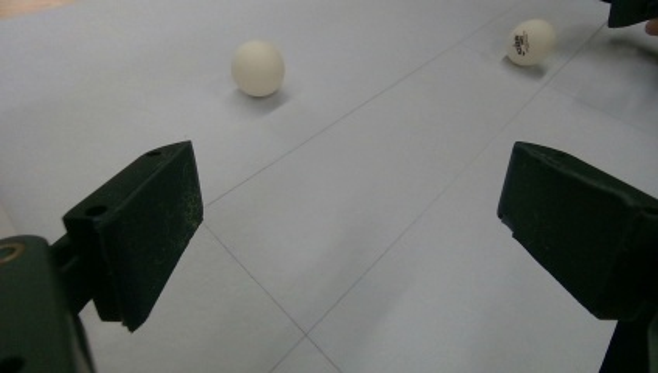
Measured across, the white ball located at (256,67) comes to 4 centimeters.
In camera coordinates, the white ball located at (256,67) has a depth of 24 centimeters.
